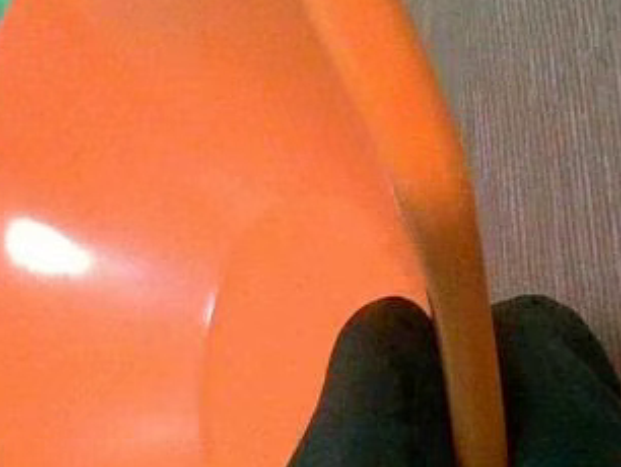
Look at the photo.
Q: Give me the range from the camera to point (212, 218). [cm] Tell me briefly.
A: The camera is separated from point (212, 218) by 17.4 centimetres.
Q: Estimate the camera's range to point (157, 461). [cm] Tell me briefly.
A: The z-distance from the camera to point (157, 461) is 19.4 centimetres.
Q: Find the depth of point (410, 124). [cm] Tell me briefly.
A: Along the camera's viewing axis, point (410, 124) is 6.6 centimetres out.
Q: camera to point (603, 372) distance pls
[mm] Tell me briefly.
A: Looking through the camera, point (603, 372) is about 73 millimetres away.
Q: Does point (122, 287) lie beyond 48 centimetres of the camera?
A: Nope.
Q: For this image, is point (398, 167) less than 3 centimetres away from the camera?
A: Nope.
